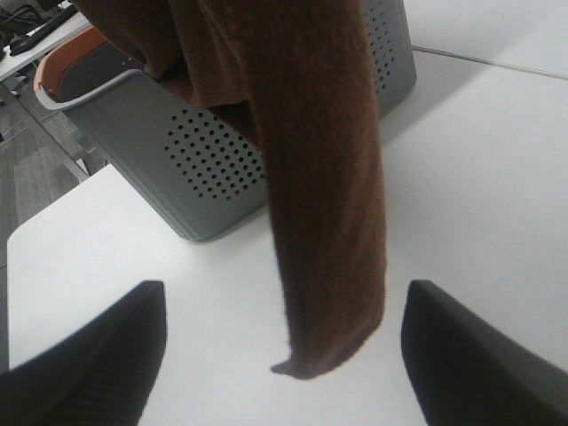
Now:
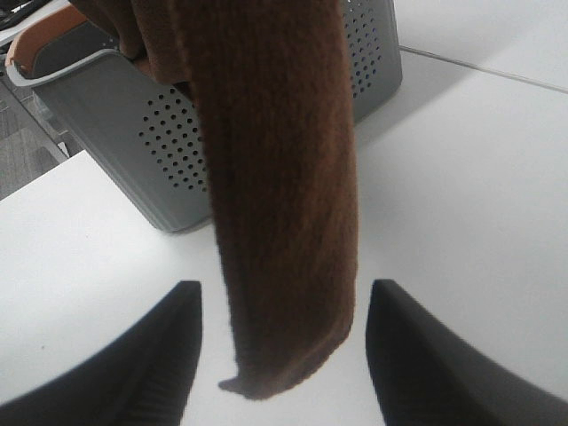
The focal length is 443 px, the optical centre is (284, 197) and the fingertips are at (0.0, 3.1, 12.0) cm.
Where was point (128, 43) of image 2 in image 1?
[154, 64]
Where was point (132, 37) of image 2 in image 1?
[159, 59]
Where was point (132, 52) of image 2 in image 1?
[158, 73]
